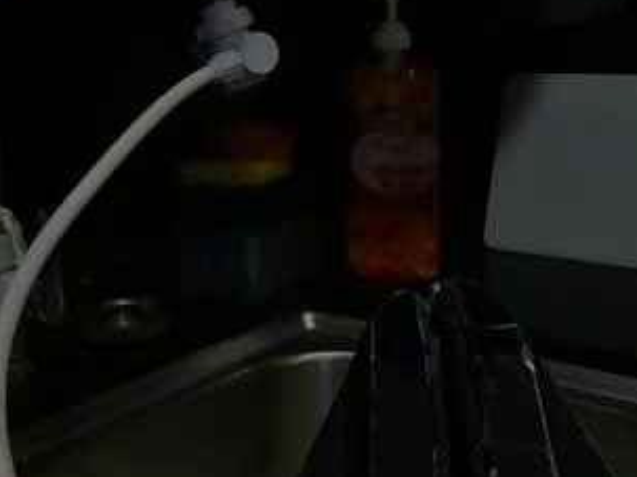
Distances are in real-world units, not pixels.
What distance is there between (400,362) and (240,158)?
25.66 inches

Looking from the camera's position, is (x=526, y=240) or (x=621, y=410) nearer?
(x=621, y=410)

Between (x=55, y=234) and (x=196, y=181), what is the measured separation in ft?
0.902

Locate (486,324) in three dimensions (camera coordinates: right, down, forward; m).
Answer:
(0.017, 0.009, 0.087)

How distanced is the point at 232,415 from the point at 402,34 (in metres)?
0.366

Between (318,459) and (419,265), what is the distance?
71.9cm

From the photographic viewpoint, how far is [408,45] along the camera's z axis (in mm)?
768

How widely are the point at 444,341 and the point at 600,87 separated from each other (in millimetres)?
831

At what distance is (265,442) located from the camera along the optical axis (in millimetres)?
687

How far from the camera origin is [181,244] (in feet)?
2.461

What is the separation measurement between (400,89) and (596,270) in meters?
0.269

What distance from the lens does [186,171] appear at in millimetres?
736

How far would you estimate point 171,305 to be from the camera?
72.0 centimetres

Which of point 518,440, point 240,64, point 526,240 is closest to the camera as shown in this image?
point 518,440

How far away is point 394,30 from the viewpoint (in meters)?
0.764

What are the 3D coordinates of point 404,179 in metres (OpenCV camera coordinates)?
(0.079, -0.054, 0.773)

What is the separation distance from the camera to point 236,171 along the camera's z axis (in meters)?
0.728

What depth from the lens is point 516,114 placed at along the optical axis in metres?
0.904

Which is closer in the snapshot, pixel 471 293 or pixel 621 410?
pixel 471 293

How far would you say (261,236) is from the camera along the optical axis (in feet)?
2.450

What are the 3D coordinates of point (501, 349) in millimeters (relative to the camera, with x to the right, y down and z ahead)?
(18, 11, 84)

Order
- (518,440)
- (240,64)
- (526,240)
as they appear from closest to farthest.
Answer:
(518,440) < (240,64) < (526,240)

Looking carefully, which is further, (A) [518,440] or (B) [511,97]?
(B) [511,97]
